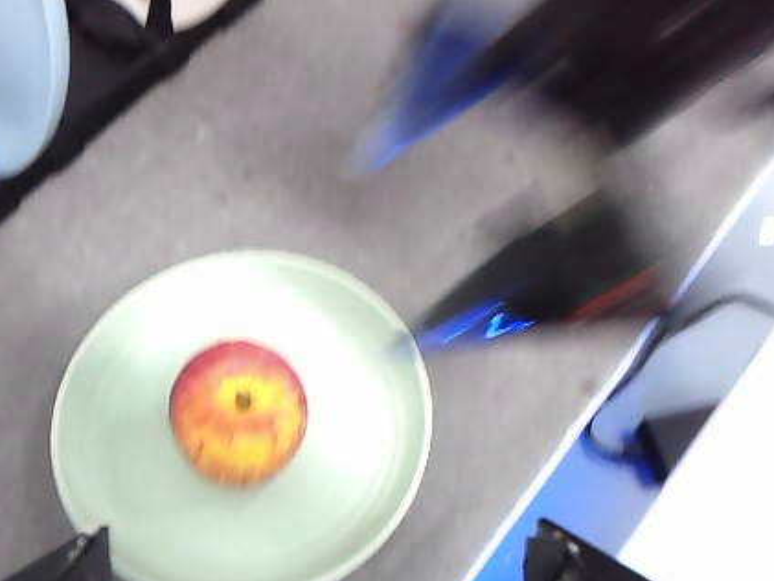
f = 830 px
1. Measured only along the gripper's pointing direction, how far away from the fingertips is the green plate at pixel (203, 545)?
10.3 inches or so.
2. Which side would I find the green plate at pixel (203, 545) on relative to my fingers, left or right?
Going by the photo, left.
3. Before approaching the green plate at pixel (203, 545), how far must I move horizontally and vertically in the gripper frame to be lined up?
You'd move 2.4 inches to the left and 6.3 inches down.
